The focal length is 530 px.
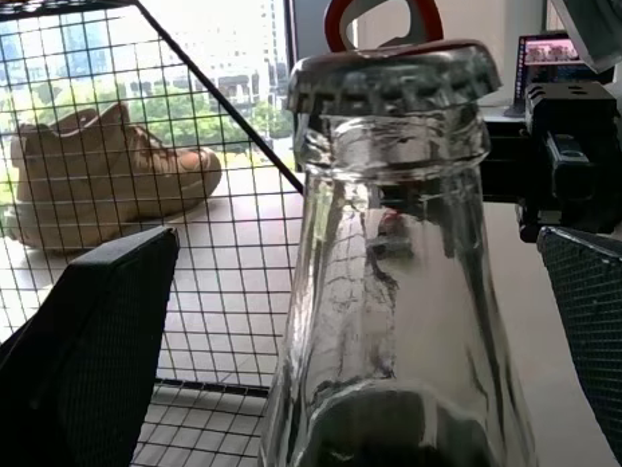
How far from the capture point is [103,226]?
0.507 meters

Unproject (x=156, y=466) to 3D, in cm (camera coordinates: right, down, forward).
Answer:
(-7.0, 10.4, 24.3)

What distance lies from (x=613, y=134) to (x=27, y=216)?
1.560ft

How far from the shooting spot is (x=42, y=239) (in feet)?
1.571

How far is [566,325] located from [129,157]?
494 mm

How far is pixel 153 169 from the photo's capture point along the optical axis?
547 millimetres

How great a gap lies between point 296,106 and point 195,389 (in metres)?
0.240

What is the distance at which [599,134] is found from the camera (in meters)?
0.170

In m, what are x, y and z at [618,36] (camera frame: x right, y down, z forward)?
(0.097, -0.062, 0.162)

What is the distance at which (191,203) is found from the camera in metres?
0.611

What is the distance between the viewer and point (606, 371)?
0.079 meters

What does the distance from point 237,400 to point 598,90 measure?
0.723 feet

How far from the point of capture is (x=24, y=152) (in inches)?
18.15

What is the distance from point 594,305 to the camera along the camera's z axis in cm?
8.3

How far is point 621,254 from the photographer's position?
0.079 metres

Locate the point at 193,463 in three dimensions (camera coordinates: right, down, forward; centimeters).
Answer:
(-5.3, 10.3, 24.3)

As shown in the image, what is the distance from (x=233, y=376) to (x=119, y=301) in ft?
0.788

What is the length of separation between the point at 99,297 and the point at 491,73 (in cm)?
6.7
